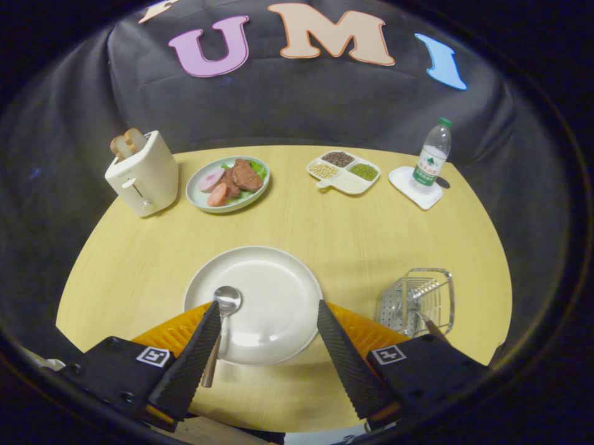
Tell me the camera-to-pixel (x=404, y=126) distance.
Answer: Approximately 540 mm.
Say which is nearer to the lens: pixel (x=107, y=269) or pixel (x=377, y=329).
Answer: Pixel (x=377, y=329).
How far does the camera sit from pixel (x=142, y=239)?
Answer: Approximately 375 mm.
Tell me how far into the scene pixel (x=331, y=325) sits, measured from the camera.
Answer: Approximately 108 mm.
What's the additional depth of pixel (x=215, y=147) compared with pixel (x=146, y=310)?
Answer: Approximately 423 mm.
